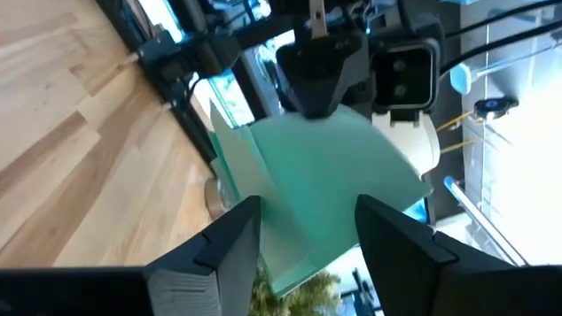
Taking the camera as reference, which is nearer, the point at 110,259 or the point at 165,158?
the point at 110,259

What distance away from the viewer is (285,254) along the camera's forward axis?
0.114 meters

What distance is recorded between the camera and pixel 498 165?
137.18 inches

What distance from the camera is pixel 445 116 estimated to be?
3.645 m

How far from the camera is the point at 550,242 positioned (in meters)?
3.101

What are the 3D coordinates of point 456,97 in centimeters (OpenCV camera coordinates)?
(220.2, -75.7, 354.9)

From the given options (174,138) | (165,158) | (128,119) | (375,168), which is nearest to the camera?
(375,168)

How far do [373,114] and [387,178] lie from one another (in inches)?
5.54

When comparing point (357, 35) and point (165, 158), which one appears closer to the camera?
point (357, 35)

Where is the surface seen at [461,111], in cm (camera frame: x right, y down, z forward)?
(232.2, -60.4, 363.0)

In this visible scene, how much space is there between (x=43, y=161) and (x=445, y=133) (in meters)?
4.233

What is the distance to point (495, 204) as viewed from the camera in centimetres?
372.1

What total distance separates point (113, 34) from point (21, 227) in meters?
0.378

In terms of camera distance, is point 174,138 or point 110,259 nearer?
point 110,259

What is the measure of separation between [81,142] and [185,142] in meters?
0.277

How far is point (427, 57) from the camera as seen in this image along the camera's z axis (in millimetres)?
211

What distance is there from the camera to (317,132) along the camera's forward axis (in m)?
0.139

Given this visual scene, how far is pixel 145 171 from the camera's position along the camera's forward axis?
452mm

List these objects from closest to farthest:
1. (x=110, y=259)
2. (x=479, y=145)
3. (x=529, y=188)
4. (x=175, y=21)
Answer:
(x=110, y=259) < (x=175, y=21) < (x=529, y=188) < (x=479, y=145)

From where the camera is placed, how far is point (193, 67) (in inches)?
22.62

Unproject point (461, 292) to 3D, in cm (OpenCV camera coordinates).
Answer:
(3.3, 2.5, 5.2)

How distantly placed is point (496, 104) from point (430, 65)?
12.534ft

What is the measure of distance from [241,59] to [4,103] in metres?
0.674
